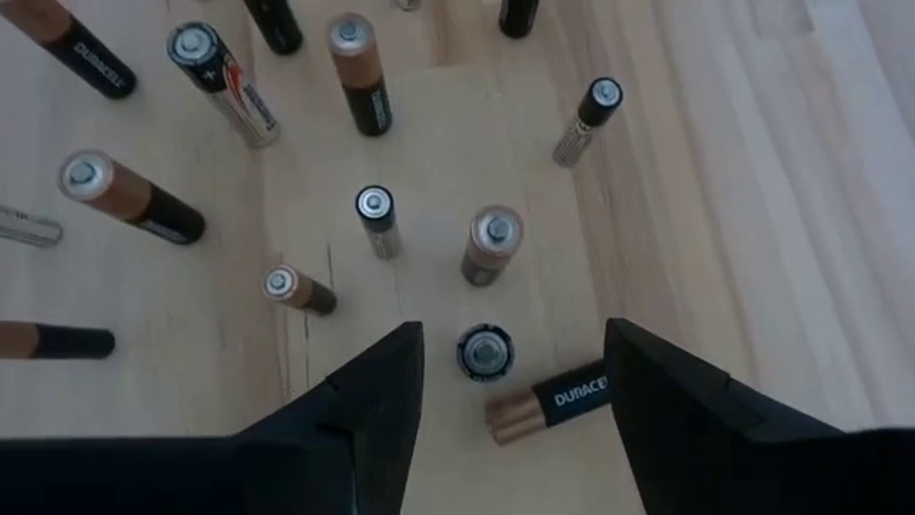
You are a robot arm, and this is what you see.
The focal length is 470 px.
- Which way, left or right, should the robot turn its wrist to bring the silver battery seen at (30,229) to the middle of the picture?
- Left.
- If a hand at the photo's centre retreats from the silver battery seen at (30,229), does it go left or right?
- Right.
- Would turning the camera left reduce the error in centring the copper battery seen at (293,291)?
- Yes.
